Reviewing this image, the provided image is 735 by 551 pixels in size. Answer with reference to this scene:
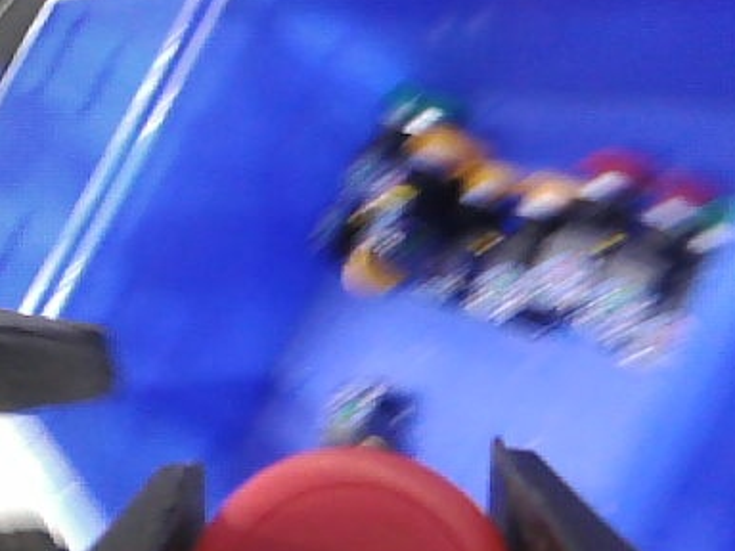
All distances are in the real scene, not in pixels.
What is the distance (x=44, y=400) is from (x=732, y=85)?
0.333m

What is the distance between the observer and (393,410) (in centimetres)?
54.1

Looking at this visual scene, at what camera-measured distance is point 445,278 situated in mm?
526

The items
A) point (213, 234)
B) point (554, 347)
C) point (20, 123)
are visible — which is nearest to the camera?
point (554, 347)

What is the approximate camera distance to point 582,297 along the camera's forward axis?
1.472 ft

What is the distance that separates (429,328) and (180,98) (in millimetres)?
208

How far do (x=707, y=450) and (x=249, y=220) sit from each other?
425mm

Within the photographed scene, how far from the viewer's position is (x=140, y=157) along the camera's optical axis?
0.572 meters

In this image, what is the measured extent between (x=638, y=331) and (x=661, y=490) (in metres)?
0.196

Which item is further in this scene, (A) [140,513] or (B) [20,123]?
(B) [20,123]

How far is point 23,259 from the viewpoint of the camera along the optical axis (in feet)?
3.276

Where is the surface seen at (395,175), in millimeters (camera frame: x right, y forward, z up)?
(17, 592, 63)

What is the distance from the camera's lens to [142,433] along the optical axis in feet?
1.981

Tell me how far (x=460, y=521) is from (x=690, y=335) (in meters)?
0.159

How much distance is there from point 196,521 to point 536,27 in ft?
1.353

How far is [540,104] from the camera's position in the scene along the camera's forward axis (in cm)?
56.3

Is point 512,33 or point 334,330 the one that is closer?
point 512,33

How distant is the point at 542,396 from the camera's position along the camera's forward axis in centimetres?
47.7

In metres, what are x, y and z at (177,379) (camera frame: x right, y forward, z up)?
(-0.124, 0.611, -0.068)

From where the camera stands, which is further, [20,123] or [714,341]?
[20,123]

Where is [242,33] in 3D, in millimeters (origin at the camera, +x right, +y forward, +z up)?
(-79, 590, 152)

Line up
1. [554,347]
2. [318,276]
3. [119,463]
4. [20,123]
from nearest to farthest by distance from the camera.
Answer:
[554,347]
[119,463]
[318,276]
[20,123]

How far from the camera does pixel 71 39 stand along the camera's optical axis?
979 mm
